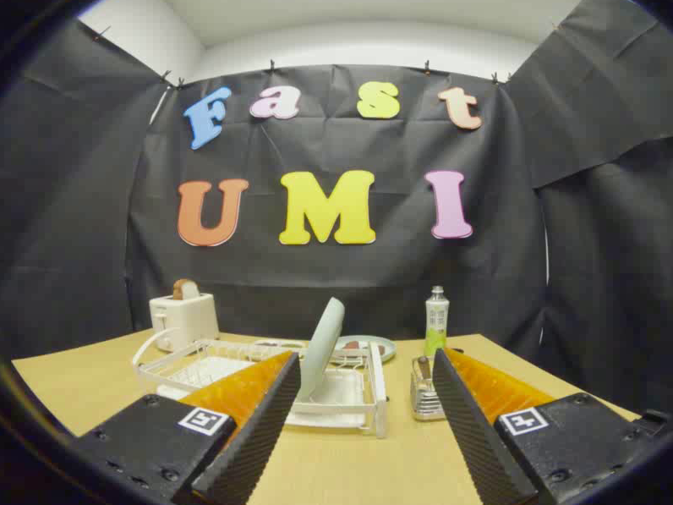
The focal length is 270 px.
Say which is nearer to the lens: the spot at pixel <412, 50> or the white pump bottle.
not visible
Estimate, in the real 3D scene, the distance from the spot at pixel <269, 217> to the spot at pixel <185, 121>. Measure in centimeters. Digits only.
75.9
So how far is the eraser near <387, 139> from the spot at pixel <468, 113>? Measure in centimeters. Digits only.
eraser not visible
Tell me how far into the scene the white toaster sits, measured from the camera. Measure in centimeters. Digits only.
62.1
